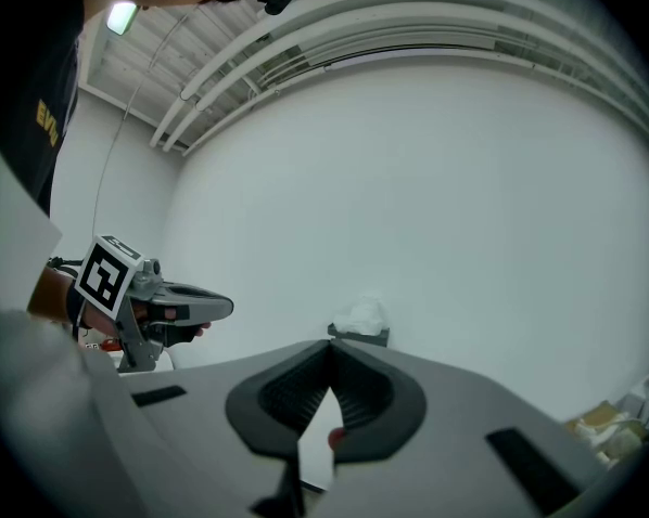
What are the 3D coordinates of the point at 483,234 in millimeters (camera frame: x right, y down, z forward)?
(471, -74, 365)

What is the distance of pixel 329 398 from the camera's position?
472 mm

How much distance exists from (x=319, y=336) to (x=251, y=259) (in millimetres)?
450

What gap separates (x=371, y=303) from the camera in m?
0.447

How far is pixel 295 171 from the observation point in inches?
26.87

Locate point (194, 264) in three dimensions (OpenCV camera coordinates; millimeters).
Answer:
(-879, 39, 953)

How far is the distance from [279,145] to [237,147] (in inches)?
18.27

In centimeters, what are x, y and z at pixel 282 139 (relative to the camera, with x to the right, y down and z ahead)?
(-23.2, -65.3, 76.7)

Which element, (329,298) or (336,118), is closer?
(329,298)

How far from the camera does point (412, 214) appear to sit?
46.2cm

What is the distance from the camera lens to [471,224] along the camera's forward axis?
15.11 inches

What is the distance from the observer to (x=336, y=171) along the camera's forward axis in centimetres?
59.5

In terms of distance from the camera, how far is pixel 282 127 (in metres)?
0.791

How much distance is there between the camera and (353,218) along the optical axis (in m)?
0.541

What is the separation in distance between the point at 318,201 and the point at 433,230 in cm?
41.5

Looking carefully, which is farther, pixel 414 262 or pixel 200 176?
pixel 200 176

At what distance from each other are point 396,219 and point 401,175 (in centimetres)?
16.7

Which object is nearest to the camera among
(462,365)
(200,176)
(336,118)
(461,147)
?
(462,365)

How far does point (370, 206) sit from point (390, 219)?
0.264 feet

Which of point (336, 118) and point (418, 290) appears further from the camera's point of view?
point (336, 118)

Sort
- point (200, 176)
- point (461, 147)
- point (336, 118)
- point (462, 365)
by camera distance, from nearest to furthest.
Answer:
point (462, 365), point (461, 147), point (336, 118), point (200, 176)

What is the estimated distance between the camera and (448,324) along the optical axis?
1.239ft

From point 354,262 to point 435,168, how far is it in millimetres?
430
